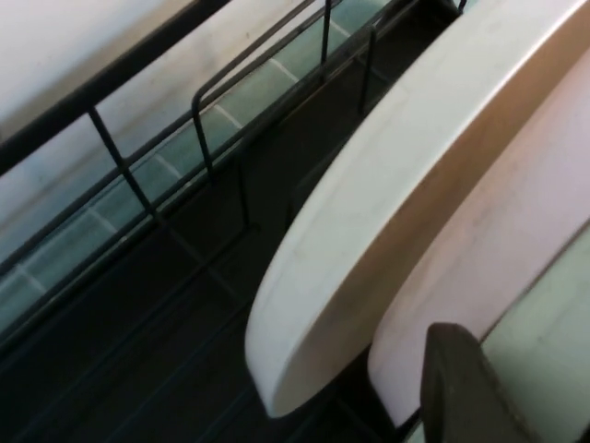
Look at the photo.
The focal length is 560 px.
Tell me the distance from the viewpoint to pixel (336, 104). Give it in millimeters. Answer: ~360 mm
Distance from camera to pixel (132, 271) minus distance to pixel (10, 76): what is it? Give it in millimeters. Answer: ~95 mm
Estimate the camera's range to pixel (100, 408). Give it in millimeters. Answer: ~285 mm
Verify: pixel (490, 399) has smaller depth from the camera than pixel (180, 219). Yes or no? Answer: yes
